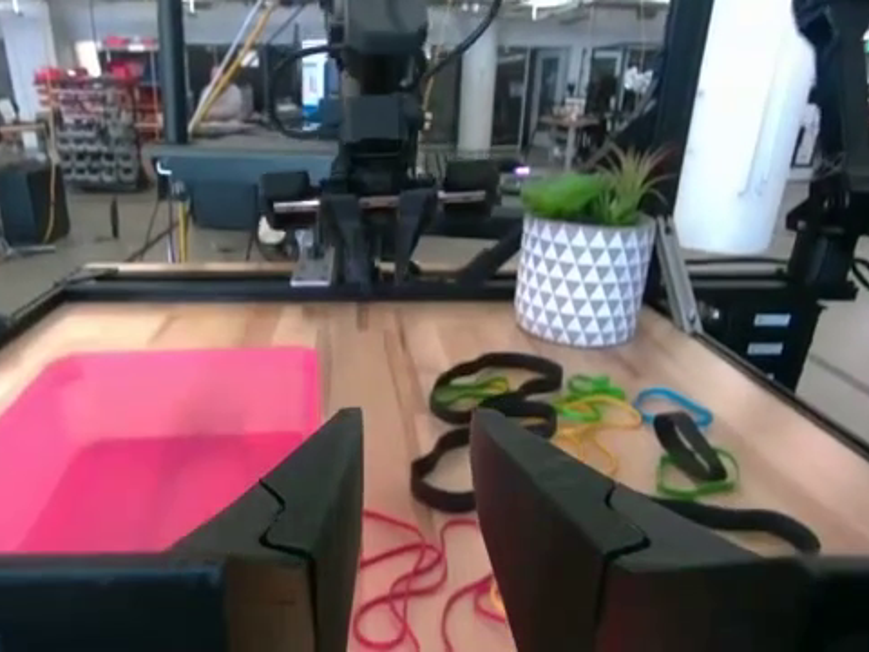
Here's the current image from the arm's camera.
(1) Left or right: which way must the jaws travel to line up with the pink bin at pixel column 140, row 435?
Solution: left
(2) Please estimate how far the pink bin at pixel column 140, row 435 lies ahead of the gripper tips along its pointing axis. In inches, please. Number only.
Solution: 8.3
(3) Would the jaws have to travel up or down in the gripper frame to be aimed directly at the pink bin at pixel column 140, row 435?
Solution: down
